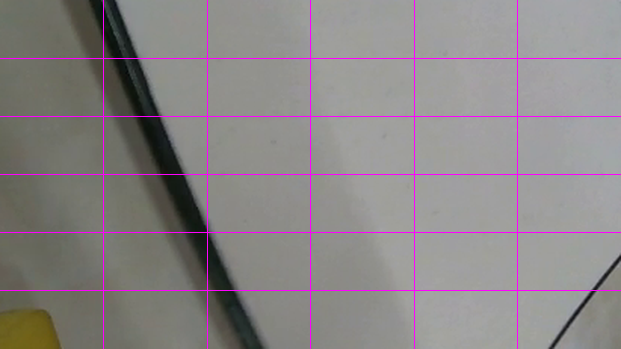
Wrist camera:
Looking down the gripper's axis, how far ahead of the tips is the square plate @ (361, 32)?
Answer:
10 cm
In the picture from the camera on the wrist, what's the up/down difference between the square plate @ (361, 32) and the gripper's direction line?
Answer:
2 cm up
